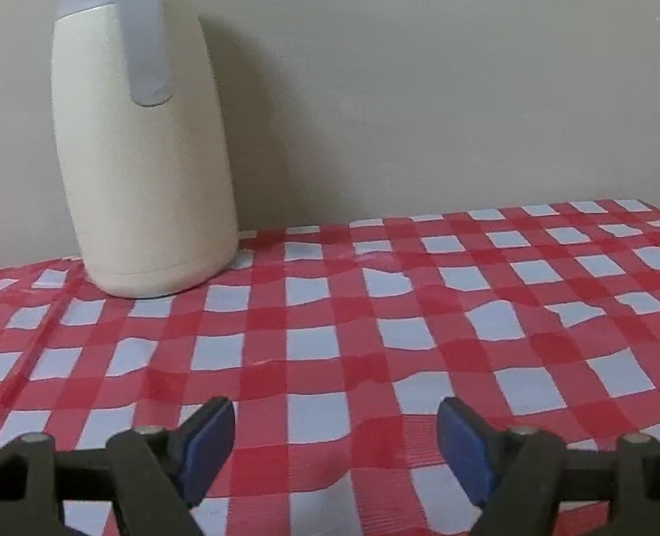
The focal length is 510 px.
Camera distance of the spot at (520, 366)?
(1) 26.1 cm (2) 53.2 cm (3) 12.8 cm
(1) 26.1 cm
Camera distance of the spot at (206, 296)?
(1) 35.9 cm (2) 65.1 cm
(1) 35.9 cm
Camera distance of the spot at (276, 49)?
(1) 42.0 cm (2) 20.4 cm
(1) 42.0 cm
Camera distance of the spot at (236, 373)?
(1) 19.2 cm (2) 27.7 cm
(2) 27.7 cm
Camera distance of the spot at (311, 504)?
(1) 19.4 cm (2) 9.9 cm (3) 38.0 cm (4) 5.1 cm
(1) 19.4 cm
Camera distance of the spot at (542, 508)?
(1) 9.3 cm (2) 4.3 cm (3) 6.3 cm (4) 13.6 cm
(3) 6.3 cm
